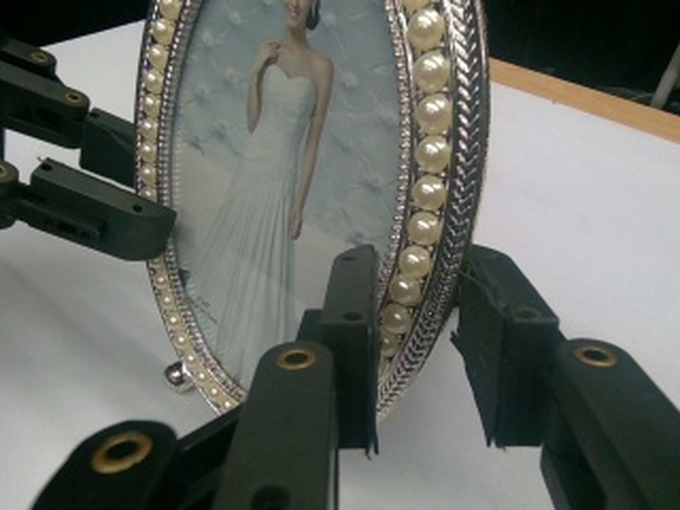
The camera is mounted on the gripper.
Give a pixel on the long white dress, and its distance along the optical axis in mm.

270,200, 140 mm

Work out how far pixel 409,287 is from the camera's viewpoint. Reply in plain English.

From the lens, pixel 409,287 is about 93 mm away.

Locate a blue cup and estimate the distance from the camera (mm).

I don't see the blue cup anywhere in the frame.

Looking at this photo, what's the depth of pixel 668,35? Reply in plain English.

The camera is separated from pixel 668,35 by 1304 mm.

